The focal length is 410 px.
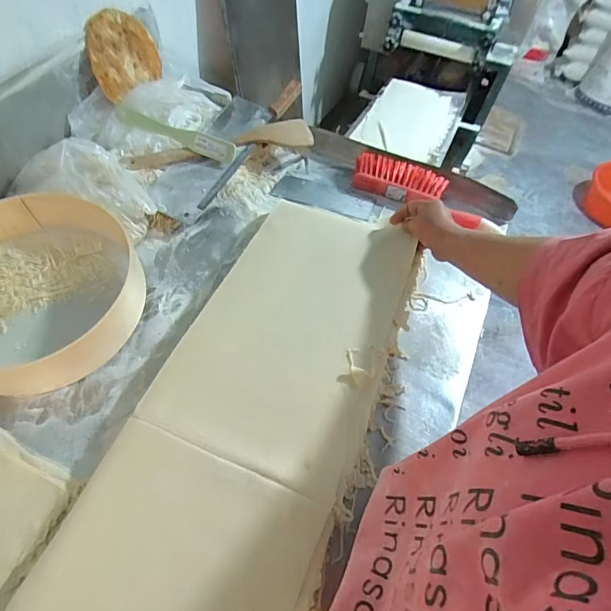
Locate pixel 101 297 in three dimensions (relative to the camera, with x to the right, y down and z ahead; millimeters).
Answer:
(-310, -12, 600)

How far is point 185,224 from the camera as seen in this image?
2.319ft

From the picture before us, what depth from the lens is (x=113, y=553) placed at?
37.6 cm

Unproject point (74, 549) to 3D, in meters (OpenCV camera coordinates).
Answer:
(-0.228, 0.241, 0.379)

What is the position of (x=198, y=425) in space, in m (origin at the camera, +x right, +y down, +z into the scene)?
(-0.125, 0.141, 0.464)

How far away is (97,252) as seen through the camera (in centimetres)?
61.9

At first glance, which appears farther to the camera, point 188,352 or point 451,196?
point 451,196

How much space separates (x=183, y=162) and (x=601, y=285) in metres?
0.654

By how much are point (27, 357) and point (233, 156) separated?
0.482 metres

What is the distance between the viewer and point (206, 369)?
50.4 cm

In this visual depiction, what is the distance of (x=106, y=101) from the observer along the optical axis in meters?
0.727

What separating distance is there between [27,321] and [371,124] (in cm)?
132.5

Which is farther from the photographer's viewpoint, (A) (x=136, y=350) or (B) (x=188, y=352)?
(A) (x=136, y=350)

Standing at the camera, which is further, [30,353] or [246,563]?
[30,353]

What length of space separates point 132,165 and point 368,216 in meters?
0.436

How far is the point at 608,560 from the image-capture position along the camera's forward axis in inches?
6.63

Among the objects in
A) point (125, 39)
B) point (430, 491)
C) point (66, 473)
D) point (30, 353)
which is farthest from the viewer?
point (125, 39)

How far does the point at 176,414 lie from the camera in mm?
465

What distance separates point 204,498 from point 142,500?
0.064m

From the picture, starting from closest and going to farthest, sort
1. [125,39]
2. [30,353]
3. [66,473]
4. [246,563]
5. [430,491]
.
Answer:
[430,491]
[246,563]
[66,473]
[30,353]
[125,39]

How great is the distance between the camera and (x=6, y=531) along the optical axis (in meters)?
0.410

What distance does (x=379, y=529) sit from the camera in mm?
329

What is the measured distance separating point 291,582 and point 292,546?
0.030 meters
